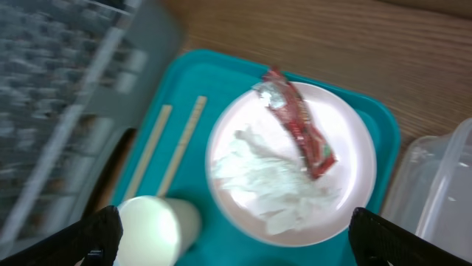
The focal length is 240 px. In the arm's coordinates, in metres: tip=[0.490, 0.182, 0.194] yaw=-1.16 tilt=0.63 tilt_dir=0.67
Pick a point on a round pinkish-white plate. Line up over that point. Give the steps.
Round pinkish-white plate: pixel (349, 177)
Where the gripper would land: (264, 190)
Offset right in the picture ≈ 0.095 m
Offset up in the picture ≈ 0.015 m
Picture right, in the arm's axes = (cos(yaw), sin(yaw)) = (cos(-1.16), sin(-1.16)) = (0.399, -0.917)
Picture up, in the arm's axes = (-sin(yaw), cos(yaw)) = (0.917, 0.399)
Move = offset right · picture right + offset up · picture up = 0.095 · (0.399, -0.917) + 0.015 · (0.917, 0.399) = (0.052, -0.081) m
Goal = tip + move = (0.490, 0.182) + (0.052, -0.081) = (0.542, 0.101) m
Length of the move = √(0.052² + (-0.081)²) = 0.096 m
Lined up to begin with (within 0.02 m)? 0.096 ≥ 0.02, so no
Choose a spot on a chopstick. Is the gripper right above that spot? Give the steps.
Chopstick: pixel (199, 106)
Where the gripper would land: (264, 190)
Offset right in the picture ≈ -0.086 m
Offset up in the picture ≈ 0.107 m
Picture right, in the arm's axes = (cos(yaw), sin(yaw)) = (cos(-1.16), sin(-1.16)) = (0.399, -0.917)
Picture up, in the arm's axes = (-sin(yaw), cos(yaw)) = (0.917, 0.399)
Move = offset right · picture right + offset up · picture up = -0.086 · (0.399, -0.917) + 0.107 · (0.917, 0.399) = (0.064, 0.122) m
Goal = tip + move = (0.490, 0.182) + (0.064, 0.122) = (0.554, 0.304) m
Length of the move = √(0.064² + 0.122²) = 0.138 m
Lined up (within 0.02 m)? 0.138 ≥ 0.02, so no
